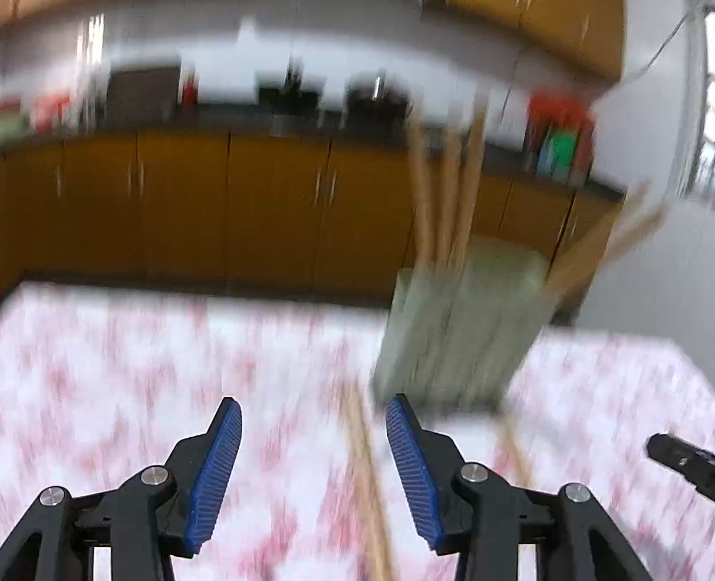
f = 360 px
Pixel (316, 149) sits 129.6 cm from the camera.
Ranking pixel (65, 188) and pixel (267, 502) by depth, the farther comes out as pixel (65, 188).
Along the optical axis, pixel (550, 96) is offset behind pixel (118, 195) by 53.1 cm.
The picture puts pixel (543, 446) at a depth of 31.4 cm.
